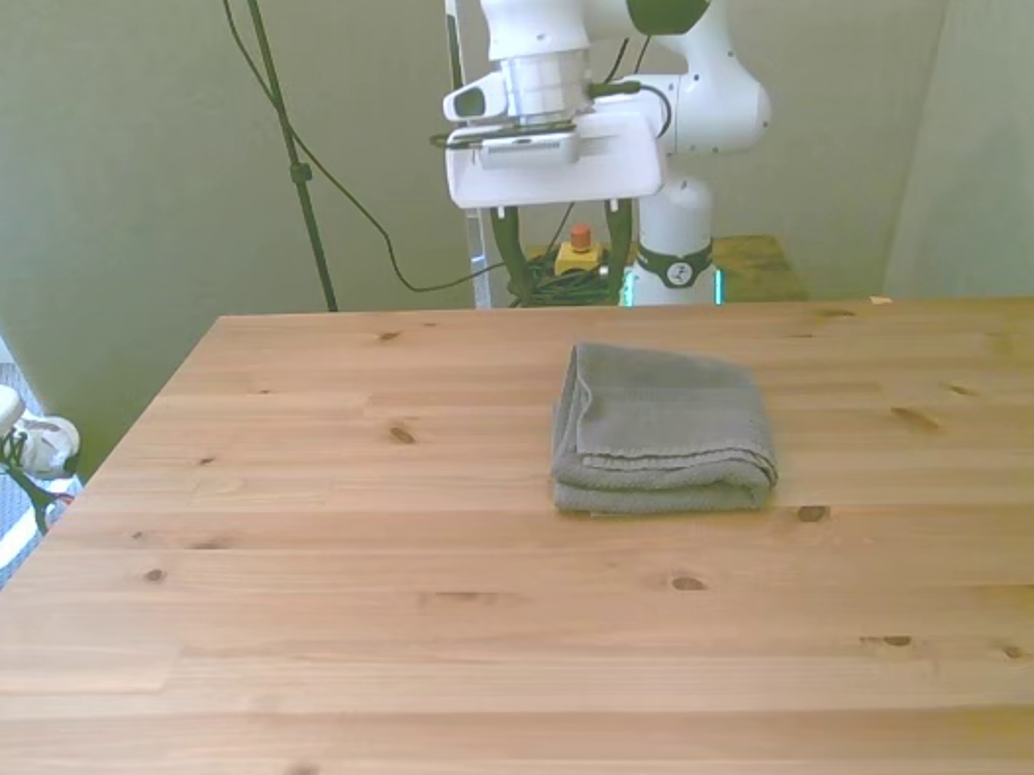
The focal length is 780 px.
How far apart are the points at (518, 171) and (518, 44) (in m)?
0.11
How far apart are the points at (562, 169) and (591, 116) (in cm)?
5.3
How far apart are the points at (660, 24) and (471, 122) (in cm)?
18.2
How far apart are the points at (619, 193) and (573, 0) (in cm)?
15.8
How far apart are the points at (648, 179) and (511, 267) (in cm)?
16.2
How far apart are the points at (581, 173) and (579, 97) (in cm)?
6.4
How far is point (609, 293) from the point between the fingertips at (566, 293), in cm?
4.8
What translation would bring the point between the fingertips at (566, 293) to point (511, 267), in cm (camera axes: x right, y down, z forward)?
-5.3, -2.4, -0.5
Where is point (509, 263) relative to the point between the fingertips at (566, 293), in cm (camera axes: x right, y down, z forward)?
-5.5, -2.8, -0.6
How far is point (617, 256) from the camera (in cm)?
72.2
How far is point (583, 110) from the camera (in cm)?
66.2
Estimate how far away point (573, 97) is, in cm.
65.0
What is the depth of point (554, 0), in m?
0.62
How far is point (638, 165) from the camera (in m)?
0.66
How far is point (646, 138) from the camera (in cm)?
65.2
